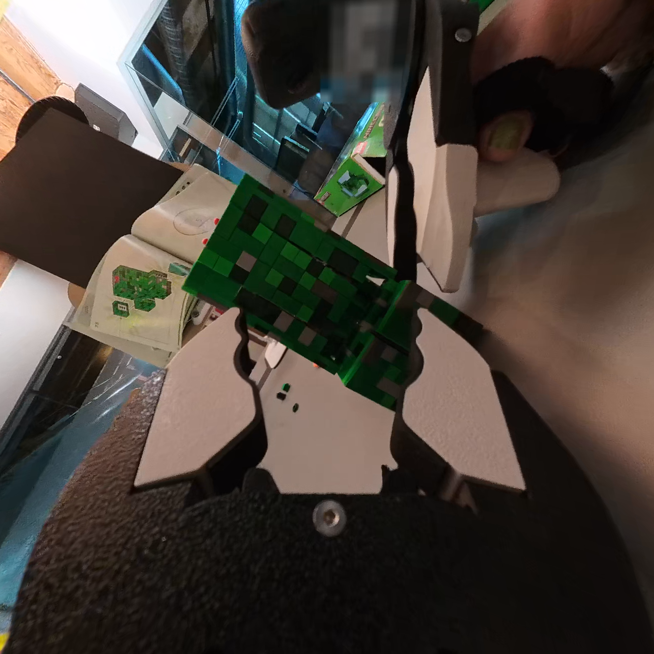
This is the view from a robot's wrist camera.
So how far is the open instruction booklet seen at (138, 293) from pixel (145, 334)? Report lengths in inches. 2.7 in.
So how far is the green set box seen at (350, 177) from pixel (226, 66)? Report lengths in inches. 232.1 in.
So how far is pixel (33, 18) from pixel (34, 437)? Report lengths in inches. 166.4 in.
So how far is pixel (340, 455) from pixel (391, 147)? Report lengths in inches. 8.5 in.
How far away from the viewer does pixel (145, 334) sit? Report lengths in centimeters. 45.3 cm.
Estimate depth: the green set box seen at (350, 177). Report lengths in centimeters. 49.0 cm.
